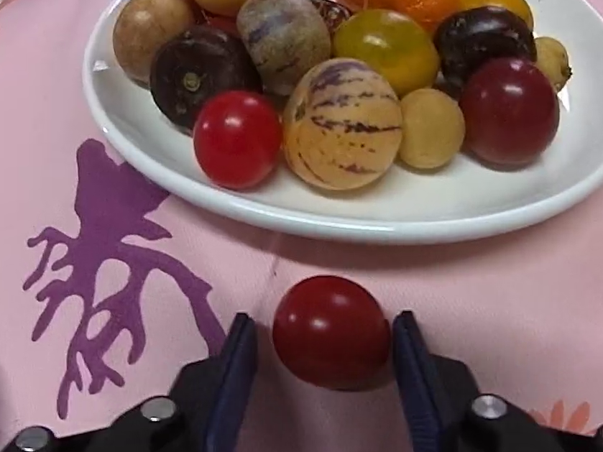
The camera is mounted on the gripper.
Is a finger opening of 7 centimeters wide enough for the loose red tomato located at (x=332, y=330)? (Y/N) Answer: Y
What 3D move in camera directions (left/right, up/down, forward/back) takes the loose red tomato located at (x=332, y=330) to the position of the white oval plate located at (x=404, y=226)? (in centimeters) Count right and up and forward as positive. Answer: (+1.8, +2.6, +0.3)
